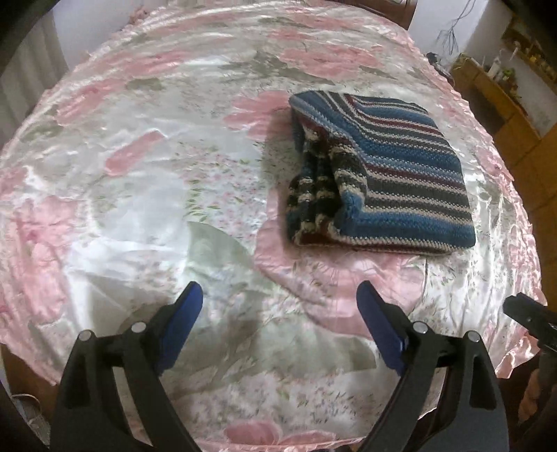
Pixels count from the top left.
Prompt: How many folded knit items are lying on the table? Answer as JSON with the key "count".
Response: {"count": 1}

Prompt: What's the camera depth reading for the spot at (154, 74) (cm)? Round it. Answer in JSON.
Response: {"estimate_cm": 33}

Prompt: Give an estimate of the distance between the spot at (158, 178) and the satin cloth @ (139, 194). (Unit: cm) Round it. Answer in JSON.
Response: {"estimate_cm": 3}

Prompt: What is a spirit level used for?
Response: A spirit level is used to check whether a surface is perfectly horizontal or vertical.

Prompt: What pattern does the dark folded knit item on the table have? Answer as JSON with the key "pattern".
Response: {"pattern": "stripes"}

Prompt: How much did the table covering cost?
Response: The photo can't show what the table covering cost, so I can't tell.

